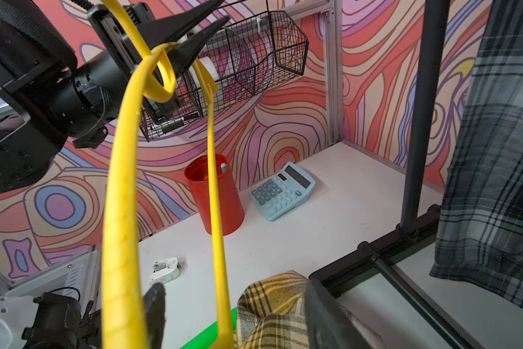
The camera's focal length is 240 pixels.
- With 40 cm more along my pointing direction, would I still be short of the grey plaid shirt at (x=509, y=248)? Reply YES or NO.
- NO
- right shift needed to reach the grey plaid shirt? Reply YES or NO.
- YES
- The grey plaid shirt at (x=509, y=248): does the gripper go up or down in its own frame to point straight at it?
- down
